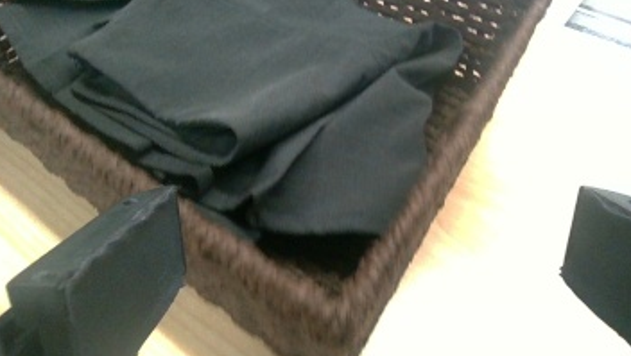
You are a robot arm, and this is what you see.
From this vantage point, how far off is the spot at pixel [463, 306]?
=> 22.6 cm
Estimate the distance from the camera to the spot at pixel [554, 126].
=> 29.8 cm
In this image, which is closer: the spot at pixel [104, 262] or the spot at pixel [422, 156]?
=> the spot at pixel [104, 262]
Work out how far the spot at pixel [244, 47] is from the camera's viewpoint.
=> 29.0 cm
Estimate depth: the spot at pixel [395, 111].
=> 24.0 cm
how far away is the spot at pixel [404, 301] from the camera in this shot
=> 23.0 cm
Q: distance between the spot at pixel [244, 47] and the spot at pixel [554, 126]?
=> 24.9 cm
